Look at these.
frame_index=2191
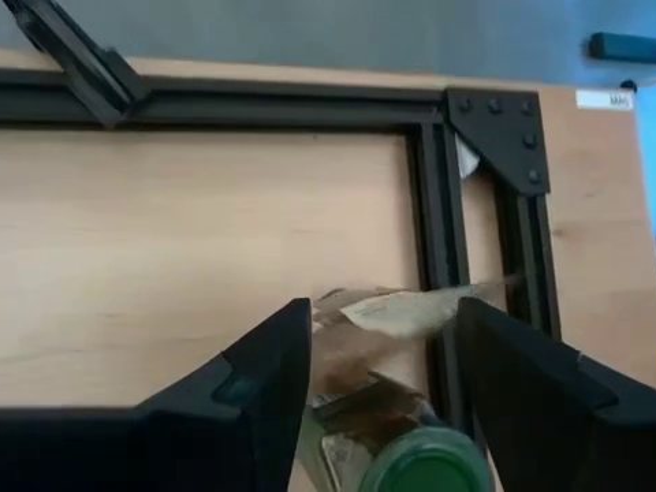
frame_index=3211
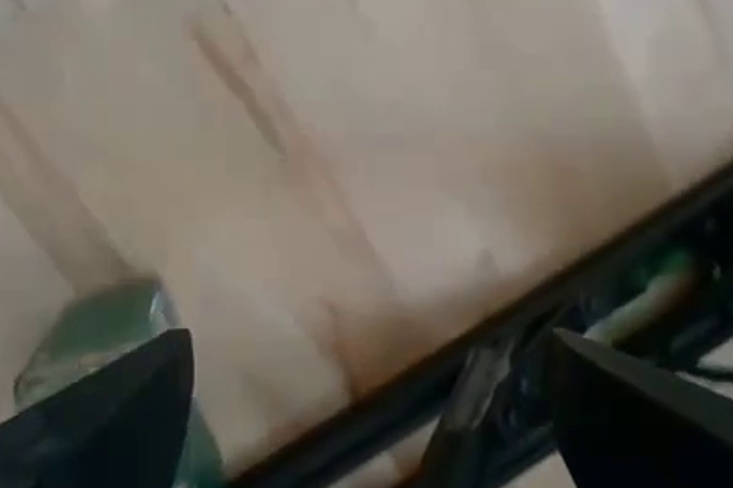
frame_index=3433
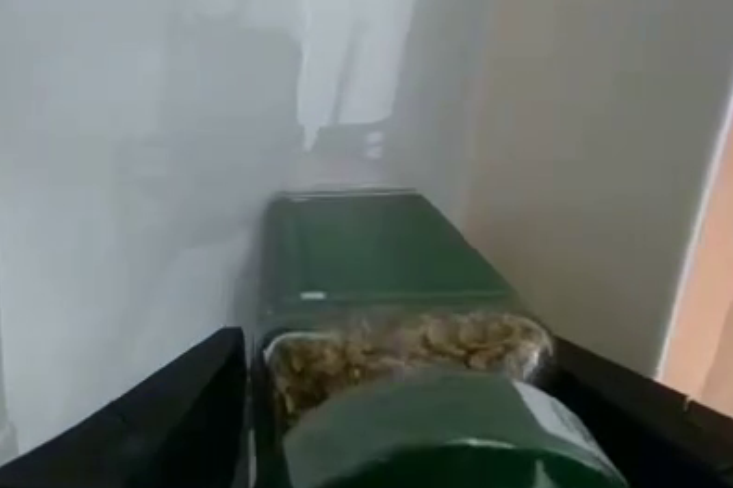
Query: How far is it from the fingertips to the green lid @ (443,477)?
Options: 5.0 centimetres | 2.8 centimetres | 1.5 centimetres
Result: 5.0 centimetres
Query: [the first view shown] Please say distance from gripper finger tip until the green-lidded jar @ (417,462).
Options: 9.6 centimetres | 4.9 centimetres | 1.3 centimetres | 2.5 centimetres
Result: 4.9 centimetres
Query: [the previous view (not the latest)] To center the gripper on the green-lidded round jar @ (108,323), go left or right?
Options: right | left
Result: left
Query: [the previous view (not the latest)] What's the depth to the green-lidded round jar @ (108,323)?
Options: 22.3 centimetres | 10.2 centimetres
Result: 22.3 centimetres
